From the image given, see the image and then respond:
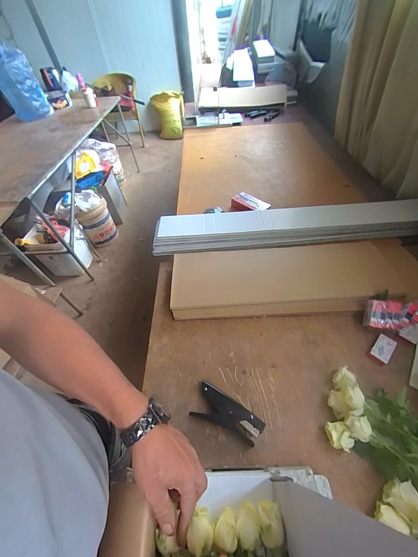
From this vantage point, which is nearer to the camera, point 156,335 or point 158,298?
point 156,335

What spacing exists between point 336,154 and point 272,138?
1.275ft

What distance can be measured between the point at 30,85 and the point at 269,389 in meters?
2.191

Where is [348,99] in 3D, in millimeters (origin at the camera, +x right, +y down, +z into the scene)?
(784, -1007, 1243)

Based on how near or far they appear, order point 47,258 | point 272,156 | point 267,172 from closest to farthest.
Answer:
point 267,172 < point 272,156 < point 47,258

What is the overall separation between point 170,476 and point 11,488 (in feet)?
0.537

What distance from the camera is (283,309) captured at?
0.602m

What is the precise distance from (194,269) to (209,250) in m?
0.101

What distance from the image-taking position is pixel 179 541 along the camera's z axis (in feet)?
0.935

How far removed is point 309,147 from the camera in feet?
4.330

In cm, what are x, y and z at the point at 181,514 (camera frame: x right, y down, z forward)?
(-3.5, 29.9, 27.9)

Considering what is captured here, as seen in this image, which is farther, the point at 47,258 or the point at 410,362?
the point at 47,258

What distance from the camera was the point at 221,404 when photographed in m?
0.473

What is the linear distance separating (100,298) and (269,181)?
1.280 metres

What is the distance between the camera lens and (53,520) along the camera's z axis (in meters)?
0.195

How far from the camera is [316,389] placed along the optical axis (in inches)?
19.77

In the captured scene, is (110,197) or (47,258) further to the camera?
(110,197)

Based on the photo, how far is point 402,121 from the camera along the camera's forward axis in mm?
890

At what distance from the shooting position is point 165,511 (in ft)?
0.890

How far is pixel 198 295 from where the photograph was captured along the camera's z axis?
2.185ft

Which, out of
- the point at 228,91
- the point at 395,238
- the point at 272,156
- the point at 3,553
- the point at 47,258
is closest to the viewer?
the point at 3,553

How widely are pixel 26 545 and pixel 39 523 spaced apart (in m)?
0.014

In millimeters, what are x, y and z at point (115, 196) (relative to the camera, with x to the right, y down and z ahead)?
(-788, -696, 1868)
